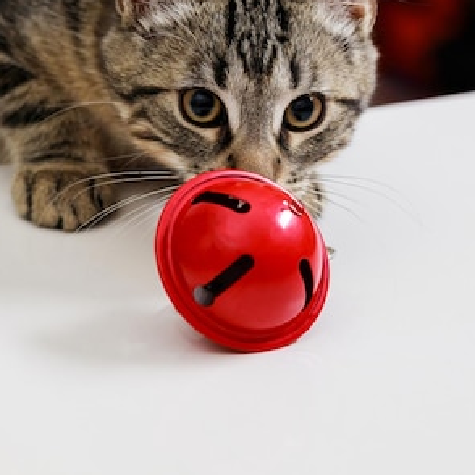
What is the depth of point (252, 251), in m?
0.40
